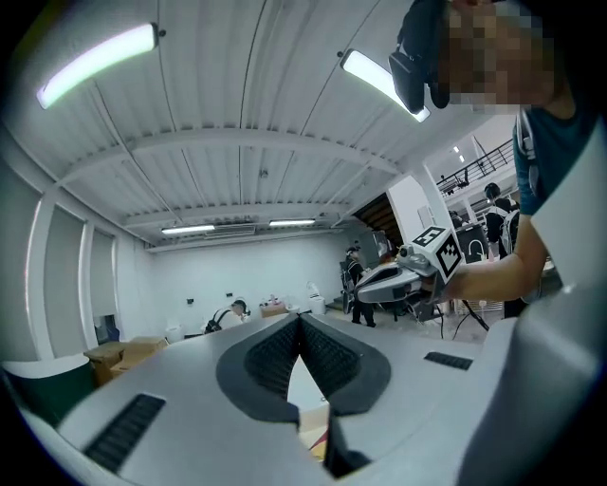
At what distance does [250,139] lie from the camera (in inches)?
53.51

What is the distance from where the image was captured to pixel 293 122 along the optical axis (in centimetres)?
144.4

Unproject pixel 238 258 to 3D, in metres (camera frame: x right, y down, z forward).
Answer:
(-2.023, 0.492, 4.249)

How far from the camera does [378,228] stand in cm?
476.0

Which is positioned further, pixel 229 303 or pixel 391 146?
pixel 229 303

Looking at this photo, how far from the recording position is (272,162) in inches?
81.45

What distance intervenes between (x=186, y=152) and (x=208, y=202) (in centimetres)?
136.5

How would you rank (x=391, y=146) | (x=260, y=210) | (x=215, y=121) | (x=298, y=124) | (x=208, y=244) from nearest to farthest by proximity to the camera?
(x=215, y=121) < (x=298, y=124) < (x=391, y=146) < (x=260, y=210) < (x=208, y=244)

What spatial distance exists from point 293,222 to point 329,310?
3092 mm

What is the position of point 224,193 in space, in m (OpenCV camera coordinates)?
(-1.517, -0.961, 2.477)

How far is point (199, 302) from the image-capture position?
3.513m

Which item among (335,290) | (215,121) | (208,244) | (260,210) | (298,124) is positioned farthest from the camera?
(335,290)

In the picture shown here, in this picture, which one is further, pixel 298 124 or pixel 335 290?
pixel 335 290

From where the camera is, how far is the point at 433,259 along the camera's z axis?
169 millimetres

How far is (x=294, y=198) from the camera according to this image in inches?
131.62

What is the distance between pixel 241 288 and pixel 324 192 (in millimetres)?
3612

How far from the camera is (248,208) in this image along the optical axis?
10.017 ft

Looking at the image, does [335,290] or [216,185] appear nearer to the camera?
[216,185]

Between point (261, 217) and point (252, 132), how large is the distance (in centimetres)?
260.3

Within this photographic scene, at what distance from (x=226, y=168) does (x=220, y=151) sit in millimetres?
349

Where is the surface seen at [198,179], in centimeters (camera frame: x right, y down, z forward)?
(-171.6, -103.9, 193.9)

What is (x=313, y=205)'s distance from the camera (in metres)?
3.743

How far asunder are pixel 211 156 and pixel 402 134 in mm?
2936
